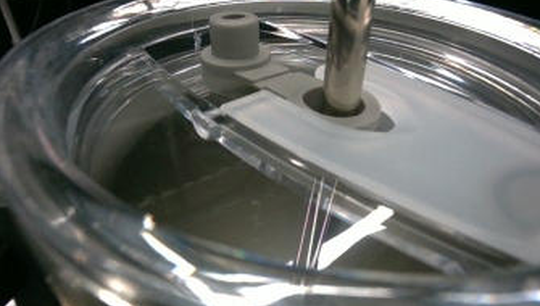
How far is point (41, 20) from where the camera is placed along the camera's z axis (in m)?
1.587

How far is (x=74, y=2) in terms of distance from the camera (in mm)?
1620

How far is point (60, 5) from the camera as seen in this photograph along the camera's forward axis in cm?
160.0

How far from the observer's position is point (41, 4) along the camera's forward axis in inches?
61.12

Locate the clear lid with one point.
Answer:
(434, 152)
